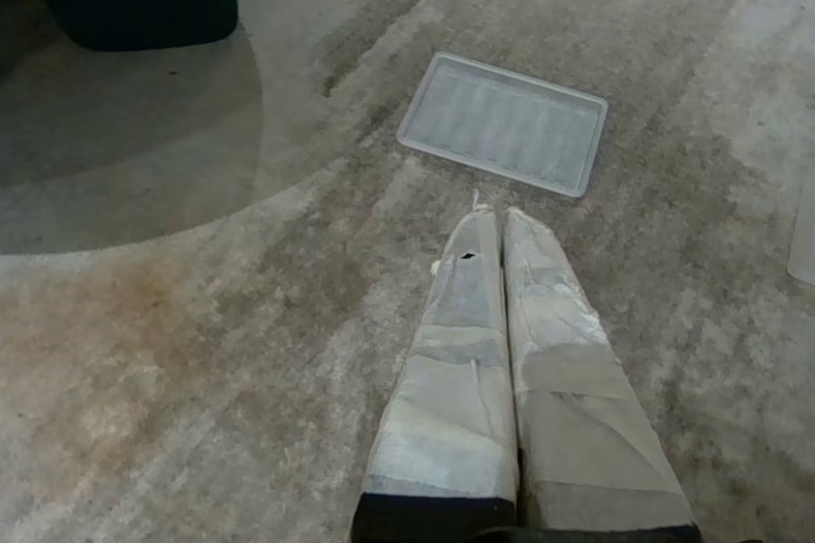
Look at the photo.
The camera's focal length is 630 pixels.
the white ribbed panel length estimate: 27 centimetres.
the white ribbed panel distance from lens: 90 centimetres.
